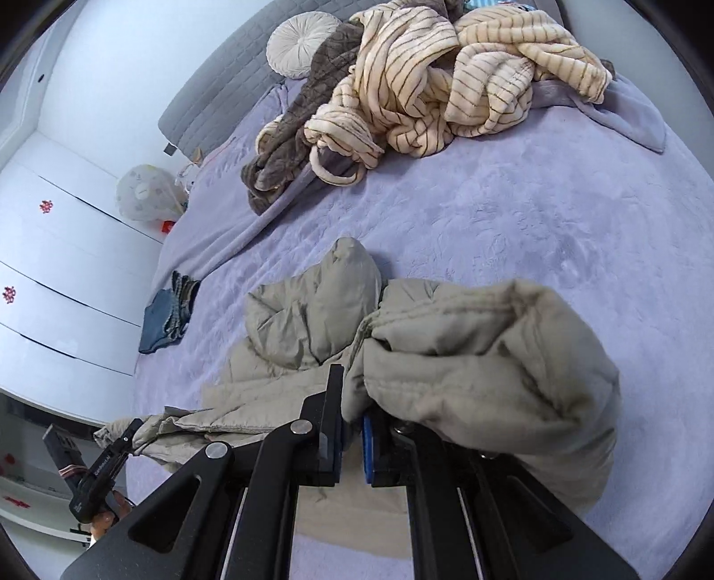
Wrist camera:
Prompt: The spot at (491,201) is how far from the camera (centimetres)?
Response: 29.3 cm

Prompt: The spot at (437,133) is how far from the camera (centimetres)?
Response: 37.0 cm

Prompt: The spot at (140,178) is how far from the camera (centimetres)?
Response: 143.9 cm

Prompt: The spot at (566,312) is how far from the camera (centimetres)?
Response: 7.5 cm

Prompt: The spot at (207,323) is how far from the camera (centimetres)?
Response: 61.1 cm

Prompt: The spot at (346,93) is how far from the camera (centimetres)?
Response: 33.1 cm

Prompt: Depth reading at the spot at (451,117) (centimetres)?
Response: 31.8 cm

